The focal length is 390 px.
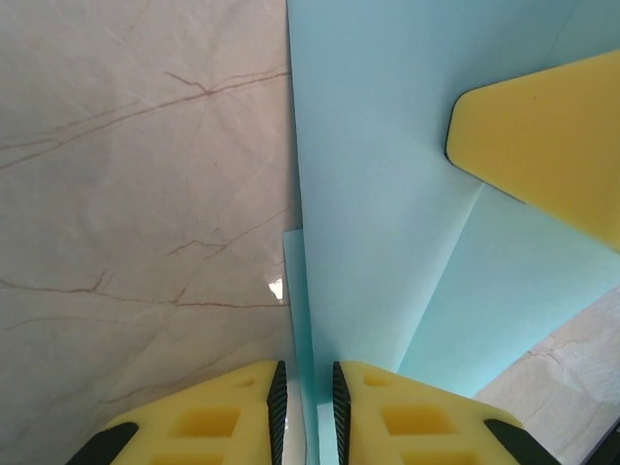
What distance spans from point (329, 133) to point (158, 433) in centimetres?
6.5

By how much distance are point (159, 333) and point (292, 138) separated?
0.155ft

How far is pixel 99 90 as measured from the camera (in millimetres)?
60

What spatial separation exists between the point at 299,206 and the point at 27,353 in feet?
0.185

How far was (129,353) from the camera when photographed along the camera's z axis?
7.2 cm

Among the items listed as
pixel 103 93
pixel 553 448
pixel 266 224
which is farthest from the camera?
pixel 553 448

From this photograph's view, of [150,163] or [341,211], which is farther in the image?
[341,211]

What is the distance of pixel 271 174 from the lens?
0.081m

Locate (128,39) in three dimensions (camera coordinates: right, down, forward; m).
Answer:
(-0.029, -0.031, 0.061)

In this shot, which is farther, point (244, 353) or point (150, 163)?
point (244, 353)

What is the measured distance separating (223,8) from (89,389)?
2.83 inches

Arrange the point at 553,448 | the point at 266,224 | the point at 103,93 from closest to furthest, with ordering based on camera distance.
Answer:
the point at 103,93 < the point at 266,224 < the point at 553,448

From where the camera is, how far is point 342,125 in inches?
3.40

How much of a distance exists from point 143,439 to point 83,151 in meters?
0.045

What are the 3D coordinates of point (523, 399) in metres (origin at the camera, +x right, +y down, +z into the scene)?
(0.104, 0.082, 0.190)

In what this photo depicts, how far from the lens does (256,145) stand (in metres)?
0.078

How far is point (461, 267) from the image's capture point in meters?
0.126

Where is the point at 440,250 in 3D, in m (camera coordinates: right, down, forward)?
(0.039, 0.006, 0.118)

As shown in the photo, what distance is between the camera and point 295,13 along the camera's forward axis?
0.076 metres

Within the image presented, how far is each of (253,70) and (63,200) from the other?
1.60 inches

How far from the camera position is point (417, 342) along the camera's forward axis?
123 millimetres

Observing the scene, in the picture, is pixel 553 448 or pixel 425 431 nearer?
pixel 425 431

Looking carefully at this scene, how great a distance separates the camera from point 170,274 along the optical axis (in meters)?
0.073
